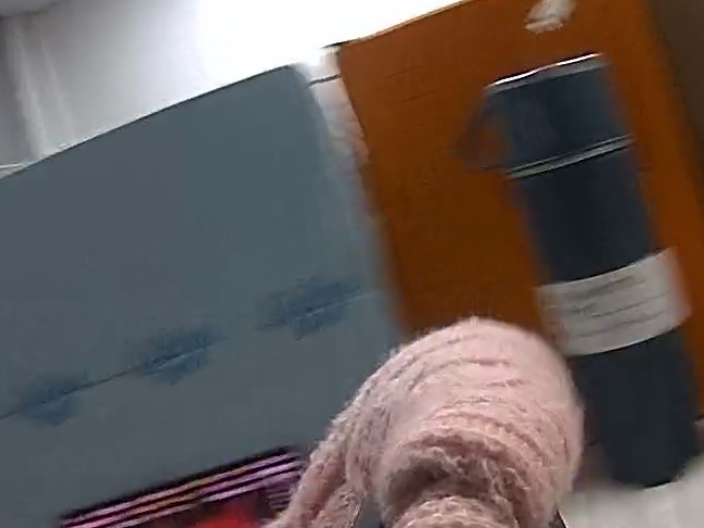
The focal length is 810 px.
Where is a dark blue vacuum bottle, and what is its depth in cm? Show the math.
Location: (609, 296)
Edge pixels: (542, 67), (666, 481)
Size in the image = √((666 - 542)² + (481 - 67)²) = 432 px
Physical size ≈ 22.2 cm
Depth = focal length × physical size / size in the image = 810 × 22.2 / 432 = 41.6 cm
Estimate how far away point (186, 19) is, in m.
3.88
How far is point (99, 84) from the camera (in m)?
3.96
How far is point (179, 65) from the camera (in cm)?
391.5
